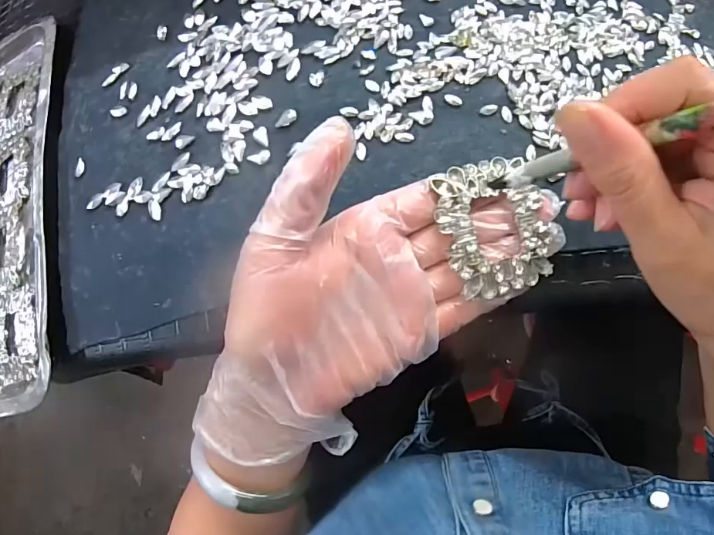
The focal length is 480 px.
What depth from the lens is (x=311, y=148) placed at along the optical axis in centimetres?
17.3

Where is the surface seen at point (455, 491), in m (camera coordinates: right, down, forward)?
(0.052, 0.121, 0.232)

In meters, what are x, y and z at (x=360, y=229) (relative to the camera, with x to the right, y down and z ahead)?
(0.001, -0.017, 0.204)

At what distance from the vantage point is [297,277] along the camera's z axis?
18.3 cm

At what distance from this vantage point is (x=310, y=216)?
18.1 centimetres

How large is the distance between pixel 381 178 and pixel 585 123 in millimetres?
132

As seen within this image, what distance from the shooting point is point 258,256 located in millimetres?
179

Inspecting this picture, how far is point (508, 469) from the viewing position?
24.1 cm

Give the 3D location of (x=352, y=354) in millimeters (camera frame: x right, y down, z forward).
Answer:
(-2, 37, 203)

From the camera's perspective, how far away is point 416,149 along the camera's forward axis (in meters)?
0.24

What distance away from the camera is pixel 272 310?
180 mm

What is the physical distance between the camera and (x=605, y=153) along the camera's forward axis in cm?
12.0

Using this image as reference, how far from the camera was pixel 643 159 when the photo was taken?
119 millimetres
